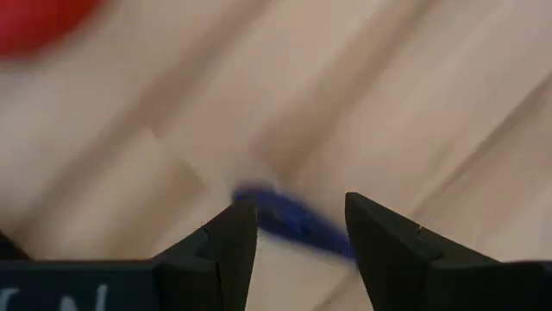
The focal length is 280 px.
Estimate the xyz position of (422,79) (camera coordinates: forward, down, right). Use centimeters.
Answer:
(14.4, -4.1, 7.5)

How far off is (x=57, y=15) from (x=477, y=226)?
24.5cm

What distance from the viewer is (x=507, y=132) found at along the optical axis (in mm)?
147

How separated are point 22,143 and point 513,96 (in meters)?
0.260

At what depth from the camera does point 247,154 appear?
0.147 meters

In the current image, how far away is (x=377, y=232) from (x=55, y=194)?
0.535ft

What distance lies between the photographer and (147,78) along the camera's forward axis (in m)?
0.143

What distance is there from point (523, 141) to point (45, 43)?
0.836 ft

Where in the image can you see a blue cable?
[289, 219]

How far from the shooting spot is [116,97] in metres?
0.143

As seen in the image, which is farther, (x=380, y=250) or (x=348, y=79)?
(x=348, y=79)

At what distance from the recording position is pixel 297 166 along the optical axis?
0.486ft

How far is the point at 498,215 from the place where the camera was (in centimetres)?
15.2

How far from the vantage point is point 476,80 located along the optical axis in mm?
145

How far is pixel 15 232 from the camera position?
150mm

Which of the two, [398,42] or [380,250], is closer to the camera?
[380,250]

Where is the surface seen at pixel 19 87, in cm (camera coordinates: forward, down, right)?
(14.3, -3.6, -13.4)
